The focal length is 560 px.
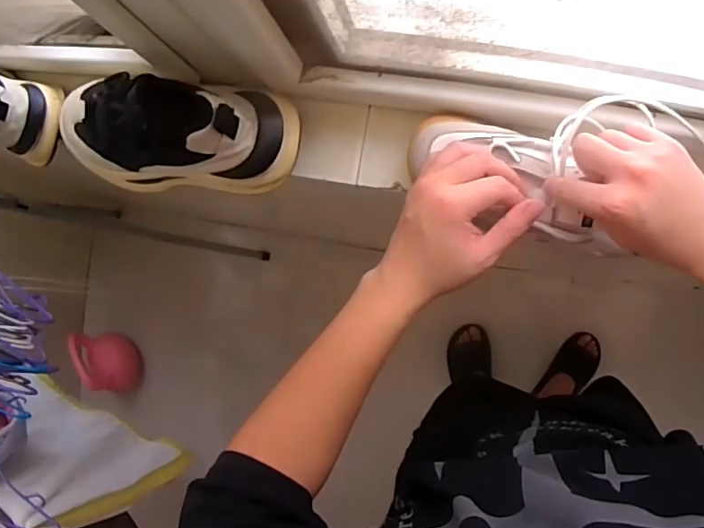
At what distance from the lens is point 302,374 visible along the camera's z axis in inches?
17.36

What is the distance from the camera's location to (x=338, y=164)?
21.81 inches

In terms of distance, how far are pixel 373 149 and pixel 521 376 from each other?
1197 mm

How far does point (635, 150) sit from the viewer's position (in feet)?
1.15

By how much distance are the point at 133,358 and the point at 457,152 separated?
154.2cm

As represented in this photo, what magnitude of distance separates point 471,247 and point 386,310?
82mm

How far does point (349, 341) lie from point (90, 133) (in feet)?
1.20

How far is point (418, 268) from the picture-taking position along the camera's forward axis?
1.383 ft

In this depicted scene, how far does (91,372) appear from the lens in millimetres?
1608

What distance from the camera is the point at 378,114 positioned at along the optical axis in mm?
548

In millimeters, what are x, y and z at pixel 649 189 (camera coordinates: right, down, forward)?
(202, -48, 337)

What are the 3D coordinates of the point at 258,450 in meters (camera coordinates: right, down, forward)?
(-0.082, 0.152, 0.433)

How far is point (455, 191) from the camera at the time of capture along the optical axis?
40.3cm

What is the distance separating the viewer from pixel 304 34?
42.5 cm

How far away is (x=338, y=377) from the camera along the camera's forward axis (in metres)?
0.43

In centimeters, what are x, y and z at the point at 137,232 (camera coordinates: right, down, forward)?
(-86.4, -9.0, 209.3)

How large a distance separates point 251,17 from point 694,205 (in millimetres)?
356
